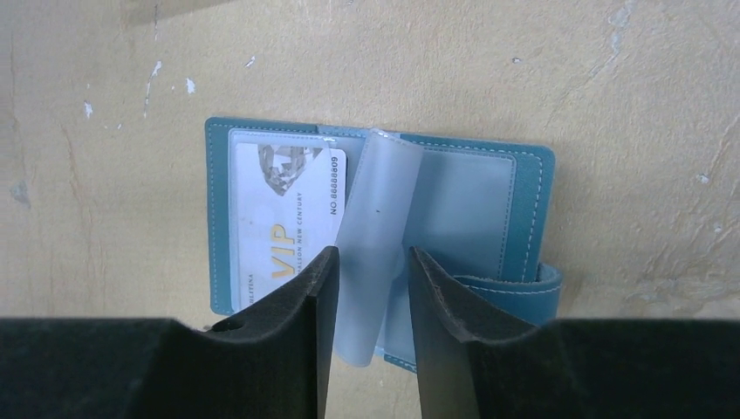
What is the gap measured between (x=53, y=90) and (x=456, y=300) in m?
0.254

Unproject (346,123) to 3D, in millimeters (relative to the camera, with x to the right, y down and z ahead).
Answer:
(-14, -41, 169)

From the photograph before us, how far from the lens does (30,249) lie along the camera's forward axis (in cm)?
24.7

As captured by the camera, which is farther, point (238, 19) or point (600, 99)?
point (238, 19)

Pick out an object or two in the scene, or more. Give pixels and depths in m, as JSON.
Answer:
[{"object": "slate-blue card holder", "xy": [524, 201], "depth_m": 0.140}, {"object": "silvery-white VIP card", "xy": [279, 209], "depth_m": 0.175}]

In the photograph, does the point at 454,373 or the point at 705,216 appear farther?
the point at 705,216

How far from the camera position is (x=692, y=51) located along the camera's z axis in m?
0.129

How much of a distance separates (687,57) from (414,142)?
99 mm

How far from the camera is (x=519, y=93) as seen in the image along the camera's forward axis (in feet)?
0.482

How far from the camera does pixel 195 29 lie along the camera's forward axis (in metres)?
0.181

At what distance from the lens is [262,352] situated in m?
0.049

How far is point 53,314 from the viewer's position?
0.254 m

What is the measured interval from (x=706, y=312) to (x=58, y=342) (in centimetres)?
19.2

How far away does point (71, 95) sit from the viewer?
8.28 inches

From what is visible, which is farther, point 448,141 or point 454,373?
point 448,141

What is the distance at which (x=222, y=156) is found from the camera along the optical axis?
182 mm

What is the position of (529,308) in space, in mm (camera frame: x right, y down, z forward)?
(56, 34, 140)
